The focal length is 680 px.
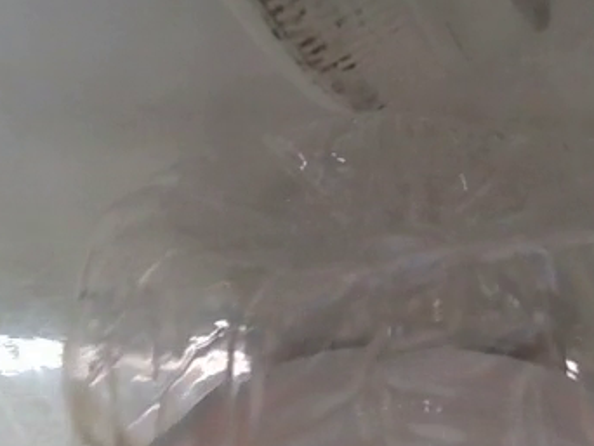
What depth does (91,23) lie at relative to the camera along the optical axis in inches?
3.62

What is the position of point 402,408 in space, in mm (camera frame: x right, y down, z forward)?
(14, 25, 91)

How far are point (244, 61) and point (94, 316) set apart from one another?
0.046 metres

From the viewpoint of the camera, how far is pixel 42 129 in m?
0.098

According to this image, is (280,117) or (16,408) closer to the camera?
(280,117)

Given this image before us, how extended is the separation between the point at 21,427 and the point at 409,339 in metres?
0.070

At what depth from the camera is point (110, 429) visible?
0.110m

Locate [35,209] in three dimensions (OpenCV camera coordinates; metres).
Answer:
(-0.038, -0.002, 0.103)

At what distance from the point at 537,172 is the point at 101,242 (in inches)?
2.49

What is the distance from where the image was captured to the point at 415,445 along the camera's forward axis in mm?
89

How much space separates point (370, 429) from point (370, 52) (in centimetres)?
5.0

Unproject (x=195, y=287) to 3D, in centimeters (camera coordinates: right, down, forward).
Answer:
(-1.5, 0.9, 10.1)

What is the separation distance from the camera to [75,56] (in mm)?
94

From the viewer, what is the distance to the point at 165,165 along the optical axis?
3.85 inches

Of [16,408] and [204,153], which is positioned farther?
[16,408]

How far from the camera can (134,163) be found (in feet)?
0.322

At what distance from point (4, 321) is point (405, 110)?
0.232 ft

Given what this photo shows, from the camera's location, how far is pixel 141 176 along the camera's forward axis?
0.099m

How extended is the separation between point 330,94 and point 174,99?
2.1 cm

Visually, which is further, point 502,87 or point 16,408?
point 16,408

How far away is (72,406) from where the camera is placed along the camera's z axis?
115 millimetres
